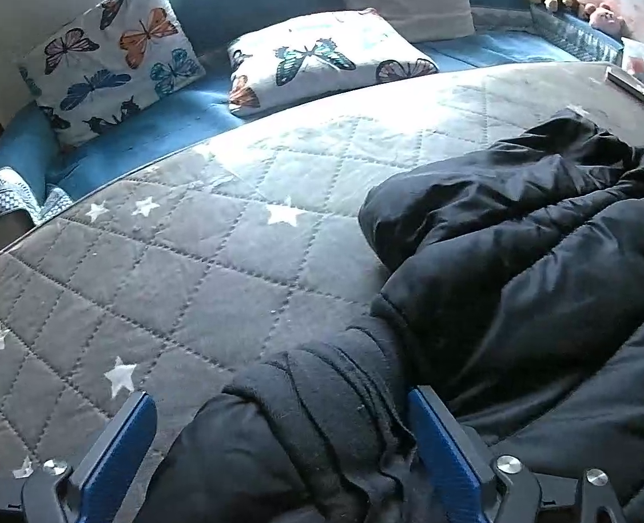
**Question:** Give an estimate of the distance between the point at x=221, y=248 and the point at x=244, y=398. Report lengths in cm.
**Answer:** 12

**Question:** is the point at x=90, y=159 closer than 200 centimetres to the camera
**Answer:** yes

**Question:** depth from camera for the point at x=279, y=466
Report lengths in cm.
**Answer:** 10

**Question:** I want to know how far the point at x=239, y=60 is from the camera. Report lengths in cm.
**Answer:** 93

**Question:** Give the depth of the point at x=71, y=412 relative to the camera. Report lengths in cm.
**Answer:** 16

**Question:** If you measured straight from the point at x=90, y=159 to the point at x=242, y=260 with a ruler, what would you get, in cm?
**Answer:** 97

**Question:** How far does the camera sit from the point at x=244, y=398, in cm?
**Answer:** 11

